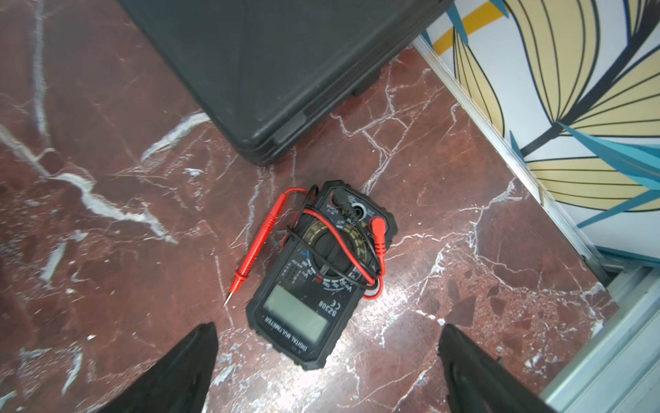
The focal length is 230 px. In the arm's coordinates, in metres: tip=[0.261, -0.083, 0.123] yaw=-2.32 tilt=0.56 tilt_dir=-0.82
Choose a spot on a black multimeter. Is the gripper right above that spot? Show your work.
Black multimeter: at (301, 307)
Spot straight below the gripper: (321, 291)
Error right in the picture: about -0.015 m
Error up in the picture: about -0.010 m
Picture right, in the arm's axes = (cos(yaw), sin(yaw)) = (cos(-2.32), sin(-2.32)) = (-0.681, -0.732)
Picture up, in the arm's axes = (-sin(yaw), cos(yaw)) = (0.732, -0.681)
Move = error right * picture right + error up * picture up = -0.015 * (-0.681, -0.732) + (-0.010) * (0.732, -0.681) = (0.003, 0.018) m
Target = tip + move = (0.261, -0.083) + (0.003, 0.018) = (0.264, -0.065) m
Length of the move = sqrt(0.003^2 + 0.018^2) = 0.018 m
Lined up (within 0.02 m)? 0.018 < 0.02, so yes
